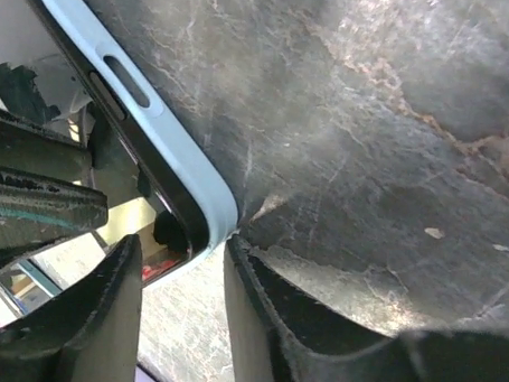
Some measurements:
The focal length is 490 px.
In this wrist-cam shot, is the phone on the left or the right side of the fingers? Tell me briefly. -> left
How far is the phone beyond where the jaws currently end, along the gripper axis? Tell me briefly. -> 0.036 m more.
